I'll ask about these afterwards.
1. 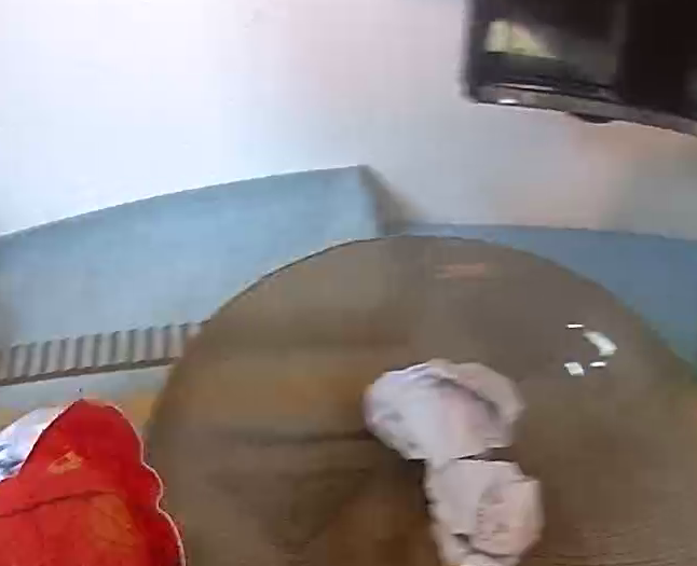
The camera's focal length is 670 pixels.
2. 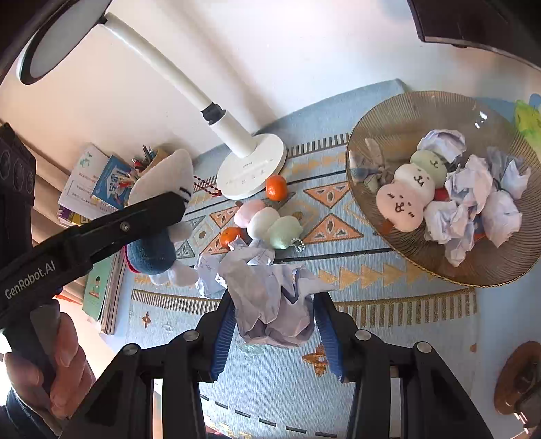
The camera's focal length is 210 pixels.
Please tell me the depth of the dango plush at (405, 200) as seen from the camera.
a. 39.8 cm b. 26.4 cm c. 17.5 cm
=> c
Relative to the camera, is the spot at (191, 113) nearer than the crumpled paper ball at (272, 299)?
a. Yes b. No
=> b
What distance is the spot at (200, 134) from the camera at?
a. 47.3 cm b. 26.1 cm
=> a
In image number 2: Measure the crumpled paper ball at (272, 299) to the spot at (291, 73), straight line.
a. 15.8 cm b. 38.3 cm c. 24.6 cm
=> b
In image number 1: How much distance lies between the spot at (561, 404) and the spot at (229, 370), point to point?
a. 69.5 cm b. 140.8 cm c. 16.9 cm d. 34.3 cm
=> c
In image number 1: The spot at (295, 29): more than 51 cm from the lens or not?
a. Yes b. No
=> b
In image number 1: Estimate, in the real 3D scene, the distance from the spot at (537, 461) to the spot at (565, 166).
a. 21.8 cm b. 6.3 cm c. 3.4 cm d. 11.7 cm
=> a
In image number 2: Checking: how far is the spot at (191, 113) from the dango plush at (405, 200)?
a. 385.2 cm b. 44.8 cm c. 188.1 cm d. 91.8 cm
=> b
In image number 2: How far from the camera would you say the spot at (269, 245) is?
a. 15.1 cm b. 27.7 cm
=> b
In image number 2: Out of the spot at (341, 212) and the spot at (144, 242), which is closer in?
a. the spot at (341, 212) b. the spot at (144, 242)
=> b
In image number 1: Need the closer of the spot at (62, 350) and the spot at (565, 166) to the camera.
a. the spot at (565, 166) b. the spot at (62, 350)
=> b
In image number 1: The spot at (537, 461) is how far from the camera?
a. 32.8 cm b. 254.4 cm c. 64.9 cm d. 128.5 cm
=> a
